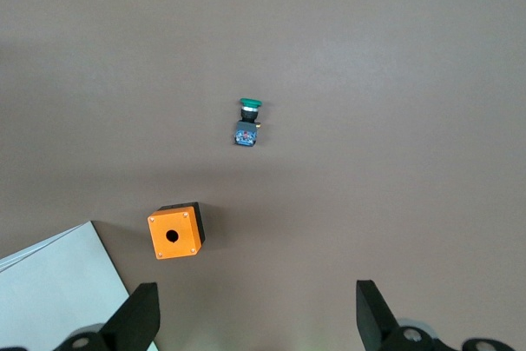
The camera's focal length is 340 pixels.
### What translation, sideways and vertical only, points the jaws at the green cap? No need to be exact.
Left 1 inch; up 5 inches

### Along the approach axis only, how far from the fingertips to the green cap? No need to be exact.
About 16 inches

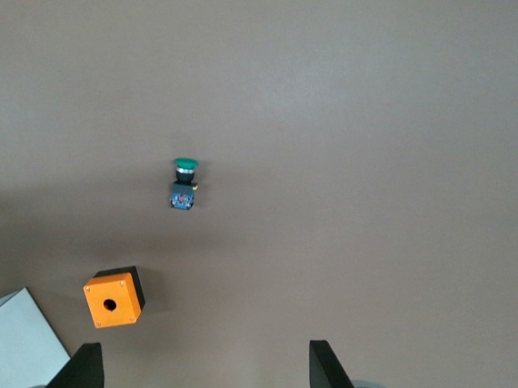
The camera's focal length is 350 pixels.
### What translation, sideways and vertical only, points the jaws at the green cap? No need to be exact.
Left 2 inches; up 4 inches

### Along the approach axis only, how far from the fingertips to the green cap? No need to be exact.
About 16 inches

